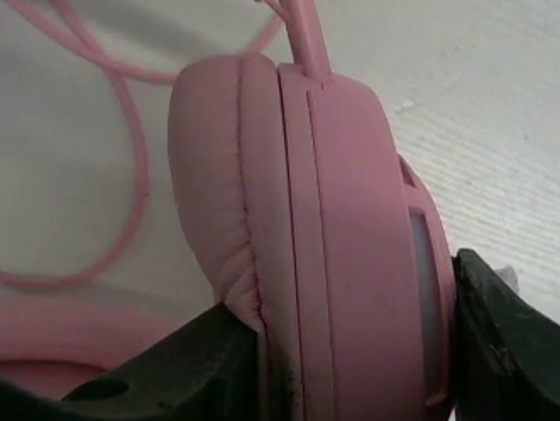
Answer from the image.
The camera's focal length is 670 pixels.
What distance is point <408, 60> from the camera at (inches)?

10.1 in

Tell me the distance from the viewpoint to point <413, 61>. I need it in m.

0.256 m

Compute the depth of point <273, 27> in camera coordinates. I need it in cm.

25.8 cm

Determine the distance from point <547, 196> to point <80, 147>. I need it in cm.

18.3 cm

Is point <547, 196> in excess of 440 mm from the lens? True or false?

false

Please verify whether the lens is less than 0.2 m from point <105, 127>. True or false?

false

